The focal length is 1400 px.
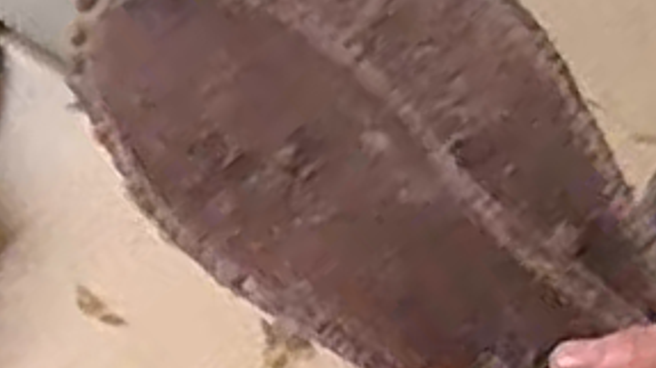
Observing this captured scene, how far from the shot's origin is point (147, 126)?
45.7cm

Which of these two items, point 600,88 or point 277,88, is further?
point 600,88

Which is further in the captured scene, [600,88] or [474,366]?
[600,88]

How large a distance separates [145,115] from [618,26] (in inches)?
13.25

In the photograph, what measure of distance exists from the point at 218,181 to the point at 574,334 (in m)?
0.123

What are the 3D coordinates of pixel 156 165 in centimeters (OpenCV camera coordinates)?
(-5.5, -0.6, 45.6)

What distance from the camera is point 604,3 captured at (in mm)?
720

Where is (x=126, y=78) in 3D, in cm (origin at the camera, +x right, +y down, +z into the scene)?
(-6.4, -3.4, 46.0)

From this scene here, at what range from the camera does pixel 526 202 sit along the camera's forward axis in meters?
0.435

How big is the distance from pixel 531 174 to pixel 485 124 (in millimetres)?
22

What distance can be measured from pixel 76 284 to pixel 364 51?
0.924 feet

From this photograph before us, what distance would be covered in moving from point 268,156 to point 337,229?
0.032 metres

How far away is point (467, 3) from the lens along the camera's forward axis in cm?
45.3

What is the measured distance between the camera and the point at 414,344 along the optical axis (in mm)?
436

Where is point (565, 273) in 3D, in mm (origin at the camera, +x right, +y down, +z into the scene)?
(74, 28, 432)

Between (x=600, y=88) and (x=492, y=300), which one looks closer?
(x=492, y=300)

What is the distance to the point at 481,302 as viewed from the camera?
1.425 feet

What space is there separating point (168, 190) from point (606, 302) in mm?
144

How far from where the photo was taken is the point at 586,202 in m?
0.434

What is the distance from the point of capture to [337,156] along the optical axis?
443 millimetres

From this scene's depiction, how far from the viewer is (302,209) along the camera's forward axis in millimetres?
444
